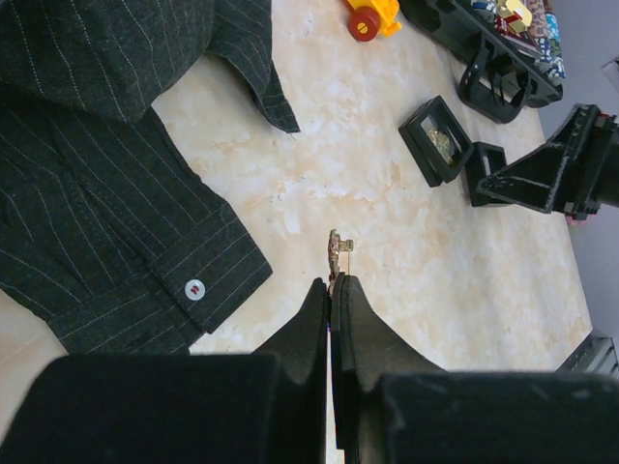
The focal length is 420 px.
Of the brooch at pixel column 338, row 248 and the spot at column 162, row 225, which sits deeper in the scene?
spot at column 162, row 225
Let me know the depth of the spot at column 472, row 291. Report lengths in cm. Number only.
42.7
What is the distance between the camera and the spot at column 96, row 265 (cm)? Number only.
20.6
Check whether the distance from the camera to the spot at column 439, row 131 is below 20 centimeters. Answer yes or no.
no
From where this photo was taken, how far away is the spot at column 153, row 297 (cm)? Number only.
21.8
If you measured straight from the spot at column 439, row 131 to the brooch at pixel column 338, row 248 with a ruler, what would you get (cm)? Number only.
31.9
